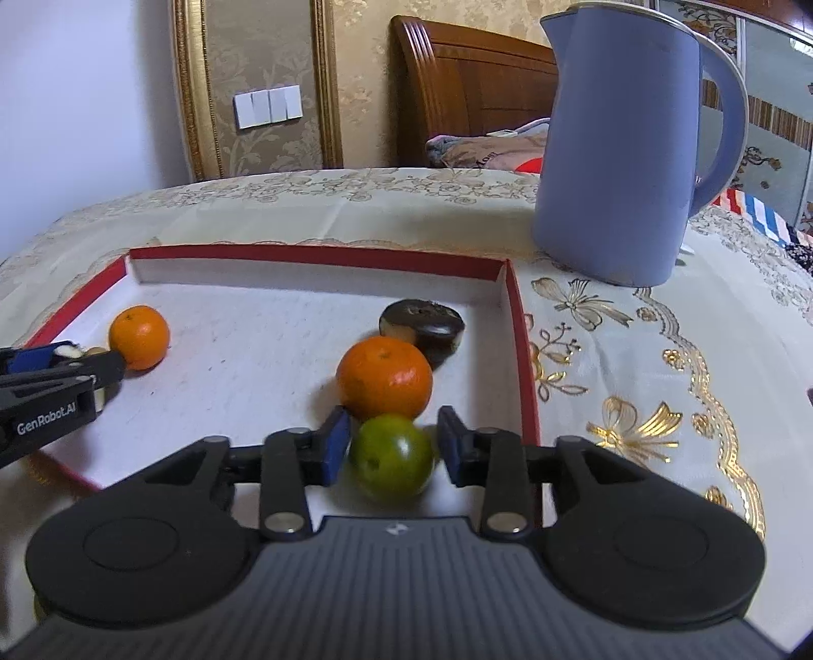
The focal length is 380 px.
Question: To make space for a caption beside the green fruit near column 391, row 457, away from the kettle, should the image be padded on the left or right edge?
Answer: left

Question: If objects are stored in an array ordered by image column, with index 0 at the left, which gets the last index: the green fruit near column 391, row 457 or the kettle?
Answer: the kettle

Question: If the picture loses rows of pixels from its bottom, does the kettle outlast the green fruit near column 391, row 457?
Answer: yes

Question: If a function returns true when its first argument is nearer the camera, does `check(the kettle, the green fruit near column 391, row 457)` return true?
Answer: no

